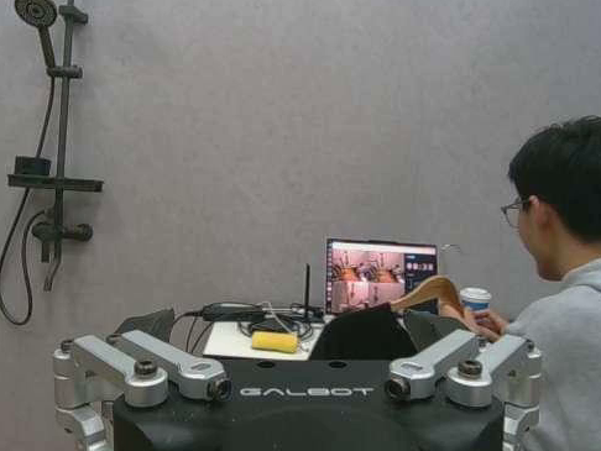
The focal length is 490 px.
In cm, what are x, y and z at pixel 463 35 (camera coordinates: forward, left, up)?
(162.8, -54.1, 63.7)

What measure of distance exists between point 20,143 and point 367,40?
121.8cm

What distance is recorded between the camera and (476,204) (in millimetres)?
1680

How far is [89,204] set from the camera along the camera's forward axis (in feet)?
5.227

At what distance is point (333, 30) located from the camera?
159.8cm

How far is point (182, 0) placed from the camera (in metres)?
1.558

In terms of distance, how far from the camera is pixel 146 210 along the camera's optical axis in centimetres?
160.7

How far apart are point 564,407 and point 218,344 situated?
798mm

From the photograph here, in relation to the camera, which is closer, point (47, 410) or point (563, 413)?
point (563, 413)

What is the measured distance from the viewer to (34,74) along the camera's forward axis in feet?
5.072

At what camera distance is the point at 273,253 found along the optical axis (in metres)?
1.648

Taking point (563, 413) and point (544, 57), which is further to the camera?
point (544, 57)

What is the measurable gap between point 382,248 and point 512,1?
3.102ft

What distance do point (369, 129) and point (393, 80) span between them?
0.591ft

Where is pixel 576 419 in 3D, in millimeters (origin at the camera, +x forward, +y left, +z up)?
(598, -323, -227)

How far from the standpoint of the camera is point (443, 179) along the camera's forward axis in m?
1.665
